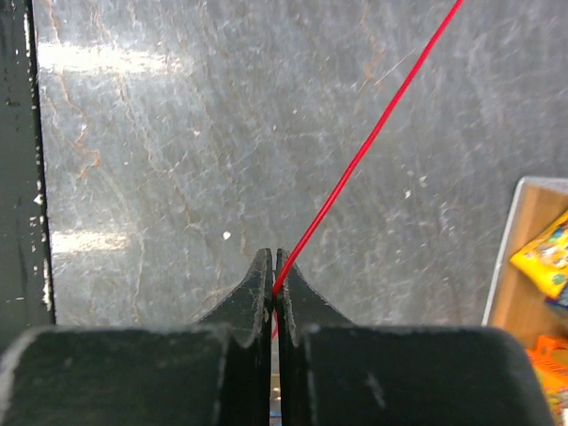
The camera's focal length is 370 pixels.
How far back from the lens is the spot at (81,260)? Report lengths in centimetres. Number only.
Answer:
31.4
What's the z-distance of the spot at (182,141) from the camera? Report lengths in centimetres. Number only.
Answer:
32.9
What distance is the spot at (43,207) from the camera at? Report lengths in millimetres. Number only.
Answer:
301
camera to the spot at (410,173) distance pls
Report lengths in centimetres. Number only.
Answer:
40.5
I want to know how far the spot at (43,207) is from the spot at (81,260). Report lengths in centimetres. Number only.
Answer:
5.3
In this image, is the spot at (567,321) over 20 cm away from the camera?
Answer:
Yep
